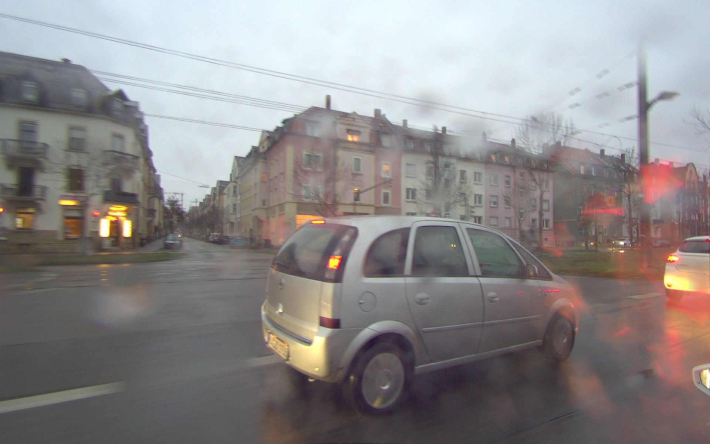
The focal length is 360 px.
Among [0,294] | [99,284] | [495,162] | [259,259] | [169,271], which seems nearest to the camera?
[259,259]

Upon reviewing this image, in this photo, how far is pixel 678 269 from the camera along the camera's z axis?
7.88 meters

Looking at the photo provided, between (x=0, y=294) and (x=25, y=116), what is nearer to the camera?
(x=0, y=294)

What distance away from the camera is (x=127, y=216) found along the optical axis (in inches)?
1381

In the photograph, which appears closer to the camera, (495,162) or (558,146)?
(558,146)

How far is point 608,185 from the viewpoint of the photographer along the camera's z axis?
16.9m

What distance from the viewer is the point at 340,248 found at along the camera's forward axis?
112 inches

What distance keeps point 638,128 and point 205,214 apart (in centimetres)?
7591

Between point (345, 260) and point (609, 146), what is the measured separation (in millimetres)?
18367

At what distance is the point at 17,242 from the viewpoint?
2999cm

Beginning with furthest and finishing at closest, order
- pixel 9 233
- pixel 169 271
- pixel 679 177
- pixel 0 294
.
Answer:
pixel 679 177, pixel 9 233, pixel 169 271, pixel 0 294

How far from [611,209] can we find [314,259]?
18600mm

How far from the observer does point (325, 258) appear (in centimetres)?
277

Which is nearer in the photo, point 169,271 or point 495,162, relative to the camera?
point 169,271

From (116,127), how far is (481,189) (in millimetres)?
45620

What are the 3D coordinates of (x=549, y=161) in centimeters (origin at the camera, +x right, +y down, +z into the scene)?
(1488, -470, 2822)

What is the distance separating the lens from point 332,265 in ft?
9.18

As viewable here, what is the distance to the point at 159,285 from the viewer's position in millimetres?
8478

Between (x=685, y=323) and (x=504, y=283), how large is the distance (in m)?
6.58

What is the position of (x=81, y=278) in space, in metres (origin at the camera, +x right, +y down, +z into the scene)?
(-7.08, 1.32, 9.33)

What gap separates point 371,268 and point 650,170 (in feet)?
60.2

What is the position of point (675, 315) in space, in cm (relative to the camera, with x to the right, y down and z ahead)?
(673, 184, 772)

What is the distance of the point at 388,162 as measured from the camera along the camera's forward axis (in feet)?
153
